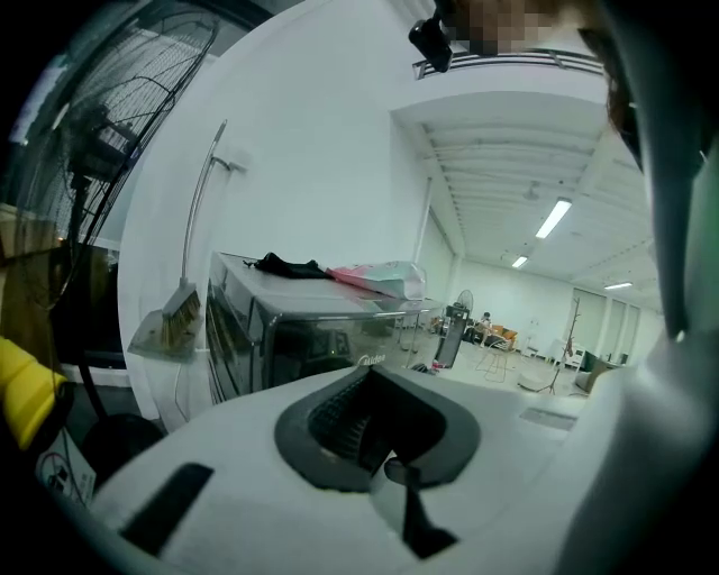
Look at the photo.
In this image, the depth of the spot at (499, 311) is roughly 450.4 centimeters.
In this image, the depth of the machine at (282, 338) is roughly 9.5 centimeters.
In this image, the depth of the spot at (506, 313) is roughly 437.5 centimeters.
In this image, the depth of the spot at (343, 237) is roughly 109.7 centimeters.
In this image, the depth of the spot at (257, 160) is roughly 57.2 centimeters.
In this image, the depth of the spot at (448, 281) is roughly 497.0 centimeters.
